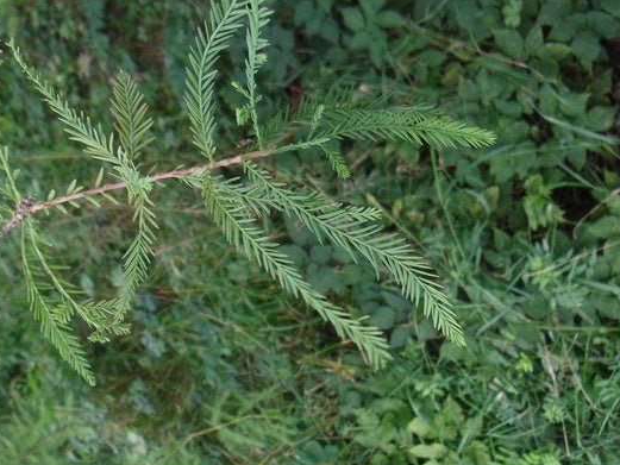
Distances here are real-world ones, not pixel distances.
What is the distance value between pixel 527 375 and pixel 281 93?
128cm

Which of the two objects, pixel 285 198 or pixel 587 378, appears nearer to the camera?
pixel 285 198

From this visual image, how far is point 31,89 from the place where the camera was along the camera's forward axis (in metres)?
2.89

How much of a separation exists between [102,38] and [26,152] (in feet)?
1.92

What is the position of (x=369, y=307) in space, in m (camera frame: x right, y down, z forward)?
(0.20, 0.25, 2.33)

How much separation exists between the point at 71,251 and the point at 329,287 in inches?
44.6

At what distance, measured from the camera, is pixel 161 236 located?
258cm

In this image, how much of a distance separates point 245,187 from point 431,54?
1253 mm

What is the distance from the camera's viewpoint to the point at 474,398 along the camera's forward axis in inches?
89.1

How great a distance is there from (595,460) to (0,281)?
235cm

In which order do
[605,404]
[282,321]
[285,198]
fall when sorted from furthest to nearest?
[282,321], [605,404], [285,198]

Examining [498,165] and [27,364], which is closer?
[498,165]

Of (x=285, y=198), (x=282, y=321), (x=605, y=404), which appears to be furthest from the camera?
(x=282, y=321)

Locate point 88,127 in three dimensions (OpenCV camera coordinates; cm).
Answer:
(-42, -20, 128)

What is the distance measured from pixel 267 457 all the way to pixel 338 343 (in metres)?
0.51

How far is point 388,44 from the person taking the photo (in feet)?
7.96

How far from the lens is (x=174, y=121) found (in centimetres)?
267

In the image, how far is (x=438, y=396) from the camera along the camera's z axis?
2.32 meters

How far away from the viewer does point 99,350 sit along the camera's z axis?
2757 mm

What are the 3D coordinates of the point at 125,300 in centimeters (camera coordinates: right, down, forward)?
(-34, 13, 126)

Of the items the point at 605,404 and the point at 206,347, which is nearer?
the point at 605,404

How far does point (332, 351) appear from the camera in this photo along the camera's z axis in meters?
2.47

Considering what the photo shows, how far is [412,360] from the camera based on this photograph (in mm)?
2312
